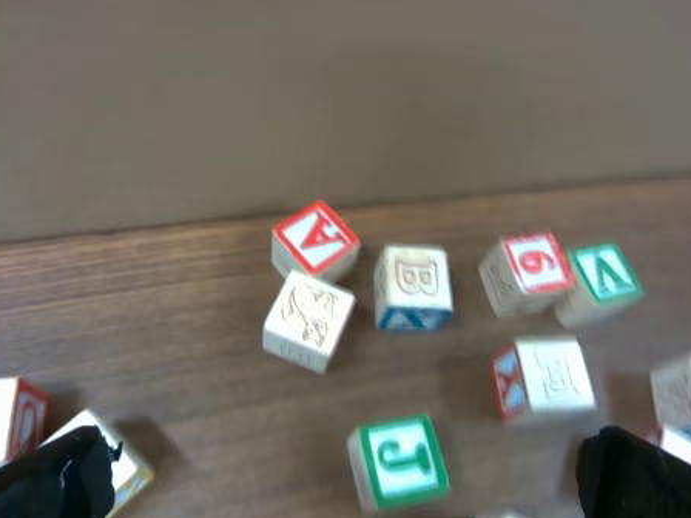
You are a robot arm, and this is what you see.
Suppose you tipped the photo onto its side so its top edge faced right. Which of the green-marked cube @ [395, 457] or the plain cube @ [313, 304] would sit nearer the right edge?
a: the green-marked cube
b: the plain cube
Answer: b: the plain cube
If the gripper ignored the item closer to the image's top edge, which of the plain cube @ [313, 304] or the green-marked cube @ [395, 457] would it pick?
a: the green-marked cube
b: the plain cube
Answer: a: the green-marked cube
